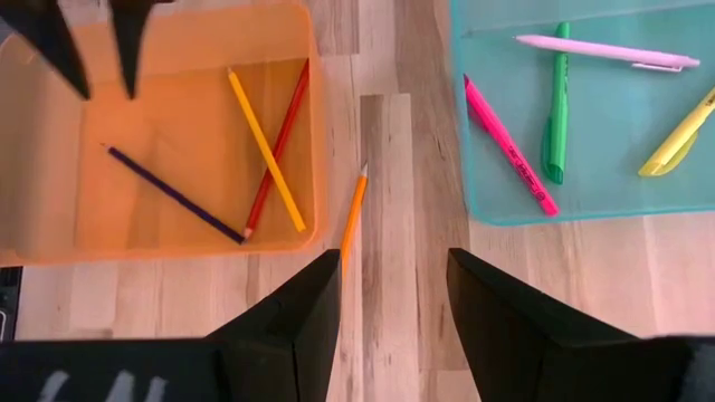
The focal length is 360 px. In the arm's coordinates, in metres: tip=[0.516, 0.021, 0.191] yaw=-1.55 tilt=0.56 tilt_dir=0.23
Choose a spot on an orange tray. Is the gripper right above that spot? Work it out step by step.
Orange tray: pixel (169, 239)
Spot straight below the gripper: (408, 268)
Offset right in the image ≈ -0.212 m
Offset up in the image ≈ 0.024 m
Image right, in the arm's axes = (cos(yaw), sin(yaw)) = (cos(-1.55), sin(-1.55)) = (0.021, -1.000)
Image up, in the arm's axes = (-sin(yaw), cos(yaw)) = (1.000, 0.021)
Move = offset right × image right + offset up × image up = -0.212 × (0.021, -1.000) + 0.024 × (1.000, 0.021) = (0.020, 0.213) m
Goal = tip + move = (0.516, 0.021) + (0.020, 0.213) = (0.536, 0.234) m
Distance to move = √(0.020² + 0.213²) = 0.214 m
Lined up (within 0.02 m)? 0.214 ≥ 0.02, so no
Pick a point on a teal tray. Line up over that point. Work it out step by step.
Teal tray: pixel (581, 207)
Spot straight below the gripper: (408, 268)
Offset right in the image ≈ 0.141 m
Offset up in the image ≈ 0.049 m
Image right, in the arm's axes = (cos(yaw), sin(yaw)) = (cos(-1.55), sin(-1.55)) = (0.021, -1.000)
Image up, in the arm's axes = (-sin(yaw), cos(yaw)) = (1.000, 0.021)
Move = offset right × image right + offset up × image up = 0.141 × (0.021, -1.000) + 0.049 × (1.000, 0.021) = (0.052, -0.140) m
Goal = tip + move = (0.516, 0.021) + (0.052, -0.140) = (0.568, -0.119) m
Distance to move = √(0.052² + (-0.140)²) = 0.149 m
Lined up to begin with (within 0.02 m)? 0.149 ≥ 0.02, so no
